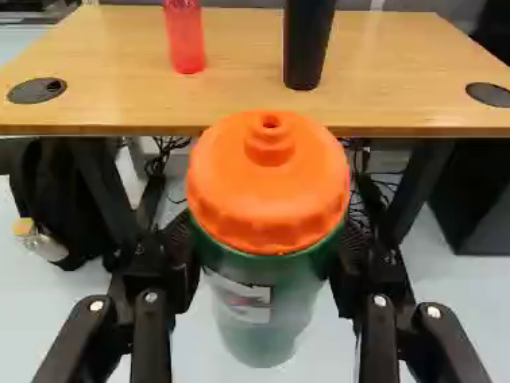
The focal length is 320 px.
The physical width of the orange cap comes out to 0.06m.
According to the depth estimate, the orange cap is 0.12m from the camera.
